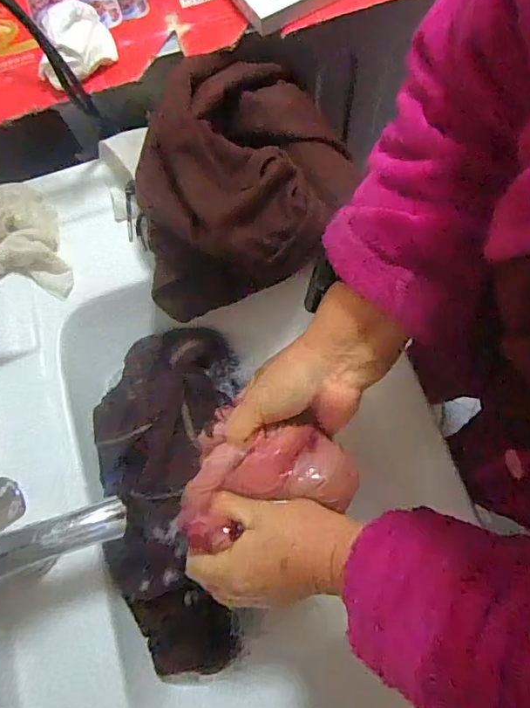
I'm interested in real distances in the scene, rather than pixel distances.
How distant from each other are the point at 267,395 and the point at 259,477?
2.28 inches

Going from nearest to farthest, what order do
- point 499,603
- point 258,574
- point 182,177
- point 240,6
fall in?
point 499,603 → point 258,574 → point 182,177 → point 240,6

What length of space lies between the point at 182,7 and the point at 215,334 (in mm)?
393

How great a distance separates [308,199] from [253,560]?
1.073 ft

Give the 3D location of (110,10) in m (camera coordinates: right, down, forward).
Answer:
(-0.183, -0.406, 0.538)

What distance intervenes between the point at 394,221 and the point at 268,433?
180mm

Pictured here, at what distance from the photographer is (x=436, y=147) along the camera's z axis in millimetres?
275

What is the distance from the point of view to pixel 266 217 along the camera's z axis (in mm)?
462

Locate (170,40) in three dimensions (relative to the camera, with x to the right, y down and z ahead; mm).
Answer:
(-109, -359, 526)

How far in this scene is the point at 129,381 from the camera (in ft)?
1.86

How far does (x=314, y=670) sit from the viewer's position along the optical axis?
0.52m

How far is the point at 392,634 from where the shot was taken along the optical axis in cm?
27.7

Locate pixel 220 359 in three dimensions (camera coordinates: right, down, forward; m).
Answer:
(-0.056, 0.004, 0.617)

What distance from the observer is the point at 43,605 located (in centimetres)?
47.9

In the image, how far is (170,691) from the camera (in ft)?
1.72

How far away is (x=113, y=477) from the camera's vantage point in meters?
0.52

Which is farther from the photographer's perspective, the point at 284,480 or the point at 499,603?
the point at 284,480

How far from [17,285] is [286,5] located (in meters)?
0.43

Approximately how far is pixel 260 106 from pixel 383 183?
284 millimetres

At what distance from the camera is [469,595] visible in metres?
0.28

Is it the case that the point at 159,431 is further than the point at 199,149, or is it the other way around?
the point at 159,431

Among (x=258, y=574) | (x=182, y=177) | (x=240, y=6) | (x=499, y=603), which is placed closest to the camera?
(x=499, y=603)
